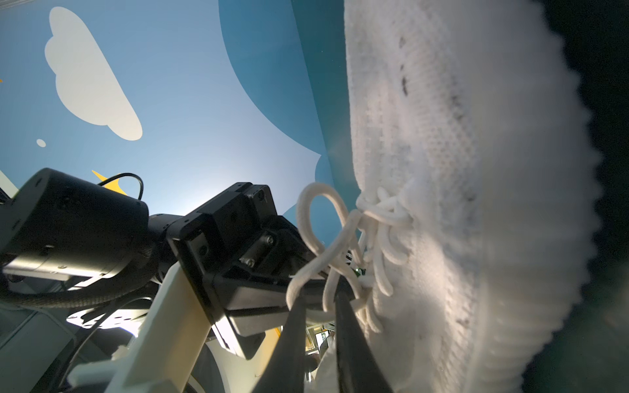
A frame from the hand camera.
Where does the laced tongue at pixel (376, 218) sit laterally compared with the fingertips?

Right: 27 millimetres.

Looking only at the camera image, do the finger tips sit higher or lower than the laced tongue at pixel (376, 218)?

Lower.

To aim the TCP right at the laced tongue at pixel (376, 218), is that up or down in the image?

Up.

